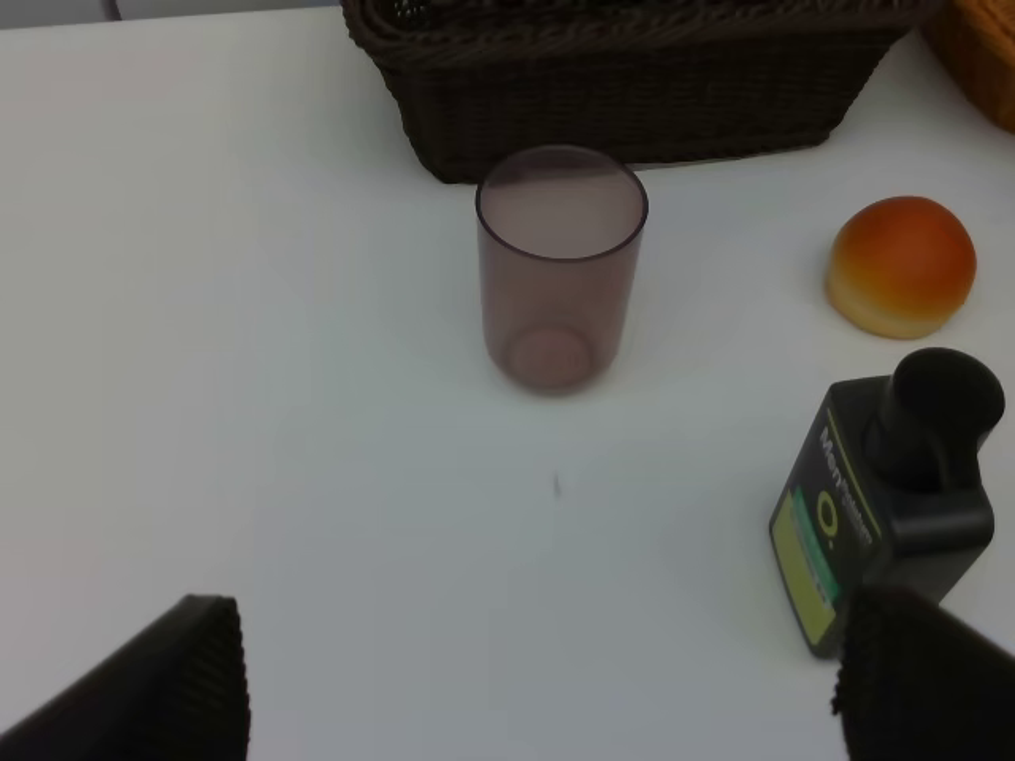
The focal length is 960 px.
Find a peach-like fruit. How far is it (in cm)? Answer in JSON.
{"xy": [903, 263], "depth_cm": 43.0}
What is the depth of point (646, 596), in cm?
37.2
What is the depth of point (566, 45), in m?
0.44
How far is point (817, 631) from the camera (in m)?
0.34
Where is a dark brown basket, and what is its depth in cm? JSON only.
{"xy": [635, 81], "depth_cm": 47.1}
